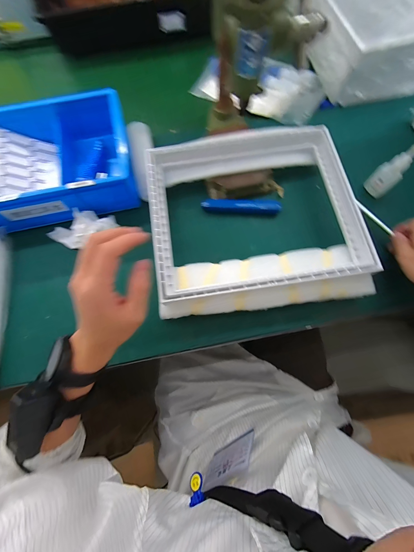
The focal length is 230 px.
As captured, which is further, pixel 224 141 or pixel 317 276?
pixel 224 141

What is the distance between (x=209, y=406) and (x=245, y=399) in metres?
0.078

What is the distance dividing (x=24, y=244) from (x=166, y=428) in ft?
1.559

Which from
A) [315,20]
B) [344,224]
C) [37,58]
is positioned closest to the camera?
[315,20]

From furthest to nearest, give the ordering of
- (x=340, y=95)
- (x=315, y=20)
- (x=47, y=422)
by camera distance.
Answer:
1. (x=340, y=95)
2. (x=315, y=20)
3. (x=47, y=422)

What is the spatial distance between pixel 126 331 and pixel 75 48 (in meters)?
0.773

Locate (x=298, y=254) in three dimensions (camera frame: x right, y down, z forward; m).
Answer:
(0.147, -0.035, 0.369)

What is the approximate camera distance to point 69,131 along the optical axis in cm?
42.0

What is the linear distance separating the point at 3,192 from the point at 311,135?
1.776ft

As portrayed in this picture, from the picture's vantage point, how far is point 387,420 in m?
0.760

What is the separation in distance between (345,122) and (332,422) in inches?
29.15

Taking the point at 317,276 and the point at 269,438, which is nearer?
the point at 317,276

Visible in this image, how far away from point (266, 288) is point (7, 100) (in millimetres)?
916

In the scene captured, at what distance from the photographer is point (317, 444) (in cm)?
29.4

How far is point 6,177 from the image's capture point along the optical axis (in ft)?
1.318

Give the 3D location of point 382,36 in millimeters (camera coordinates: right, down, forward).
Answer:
(305, -415, 395)

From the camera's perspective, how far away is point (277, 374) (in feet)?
1.726

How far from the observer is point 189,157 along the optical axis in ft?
1.331

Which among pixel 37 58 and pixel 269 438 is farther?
pixel 37 58

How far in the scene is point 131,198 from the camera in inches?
16.24

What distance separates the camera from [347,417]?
518 mm

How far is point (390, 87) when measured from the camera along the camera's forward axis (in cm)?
45.2

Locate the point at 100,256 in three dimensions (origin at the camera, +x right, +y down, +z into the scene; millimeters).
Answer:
(-102, -19, 219)
